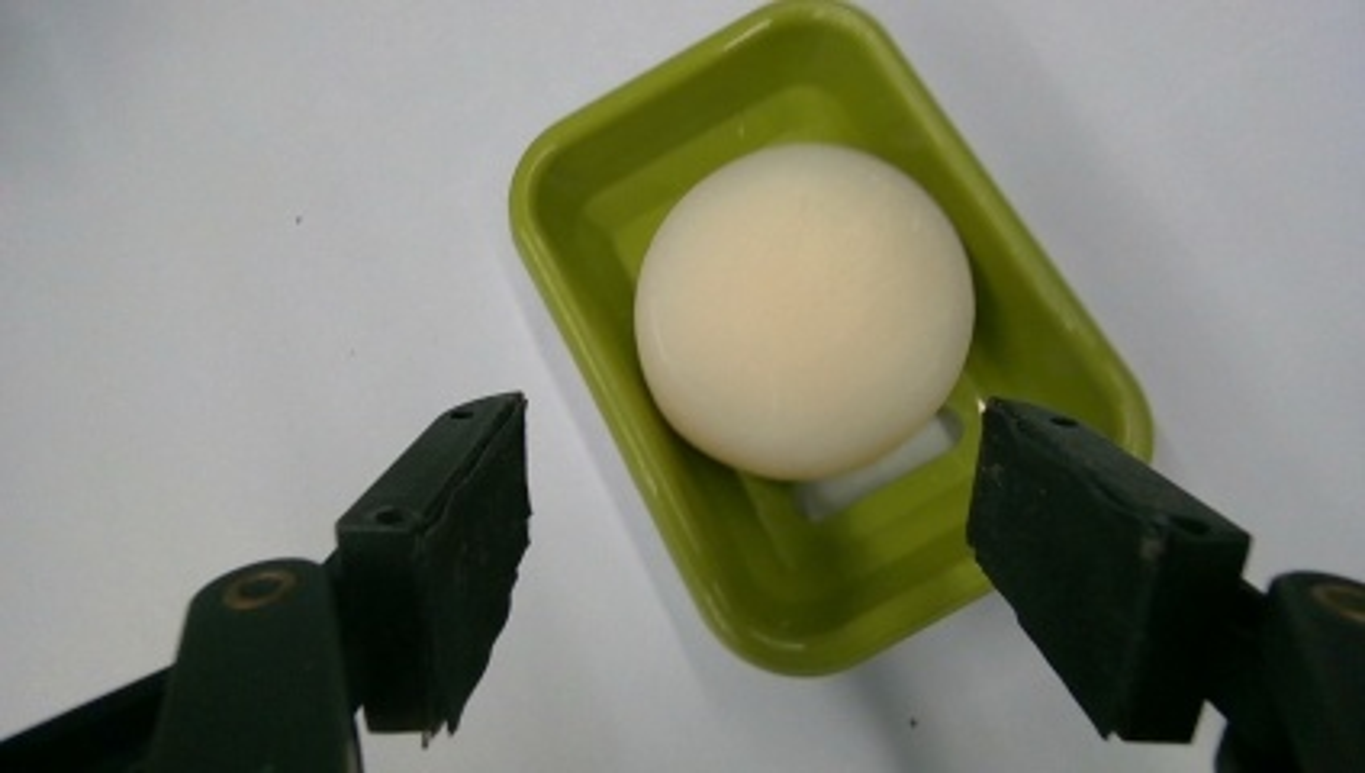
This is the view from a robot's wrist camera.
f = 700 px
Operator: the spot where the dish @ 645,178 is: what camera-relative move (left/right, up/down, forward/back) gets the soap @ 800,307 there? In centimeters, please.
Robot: 3.1 to the left, 3.6 up, 4.2 forward
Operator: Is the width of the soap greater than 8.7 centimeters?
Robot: no
